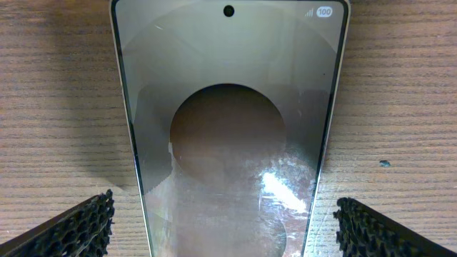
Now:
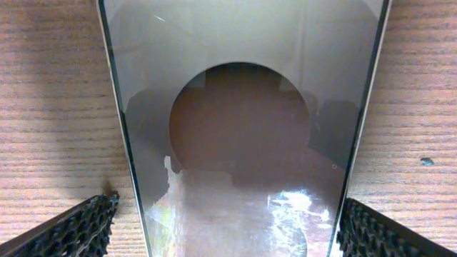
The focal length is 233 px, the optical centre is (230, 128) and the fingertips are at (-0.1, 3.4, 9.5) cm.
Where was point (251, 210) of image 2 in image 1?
[238, 204]
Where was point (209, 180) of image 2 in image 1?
[203, 178]
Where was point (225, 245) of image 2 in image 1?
[215, 235]
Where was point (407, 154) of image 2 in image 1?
[368, 157]
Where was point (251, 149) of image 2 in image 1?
[239, 153]
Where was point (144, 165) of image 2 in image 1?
[148, 165]
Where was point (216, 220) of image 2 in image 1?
[208, 213]
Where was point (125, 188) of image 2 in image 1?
[130, 186]
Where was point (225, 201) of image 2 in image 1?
[216, 196]
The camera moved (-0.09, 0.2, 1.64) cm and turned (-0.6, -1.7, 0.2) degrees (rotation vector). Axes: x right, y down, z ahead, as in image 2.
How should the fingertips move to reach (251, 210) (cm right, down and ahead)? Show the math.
Same point in image 1: (238, 204)
Lens distortion: small
With the camera's turn undone = (238, 204) rotated by (0.6, 1.7, -0.2) degrees = (245, 201)
Shift in y = 201 - 210 = -9 px, too small to triangulate
Depth ≈ 9.5 cm
Right of the camera = (x - centre x) × depth / focal length = (251 - 230) × 9.5 / 233 = 0.9 cm
Down from the camera = (y - centre y) × depth / focal length = (210 - 128) × 9.5 / 233 = 3.3 cm
From the fingertips = (right, down, depth) - fingertips = (0.9, 3.3, 9.5) - (-0.1, 3.4, 9.5) = (1.0, -0.1, 0.0) cm
Is that point where the fingertips would close? yes
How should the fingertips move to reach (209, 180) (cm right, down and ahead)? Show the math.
Same point in image 1: (203, 178)
Lens distortion: small
With the camera's turn undone = (203, 178) rotated by (0.6, 1.7, -0.2) degrees = (210, 175)
Shift in y = 175 - 180 = -5 px, too small to triangulate
Depth ≈ 8.9 cm
Right of the camera = (x - centre x) × depth / focal length = (209 - 230) × 8.9 / 233 = -0.8 cm
Down from the camera = (y - centre y) × depth / focal length = (180 - 128) × 8.9 / 233 = 2.0 cm
From the fingertips = (right, down, depth) - fingertips = (-0.8, 2.0, 8.9) - (-0.1, 3.4, 9.5) = (-0.7, -1.4, -0.6) cm
Is that point where the fingertips would close? maybe
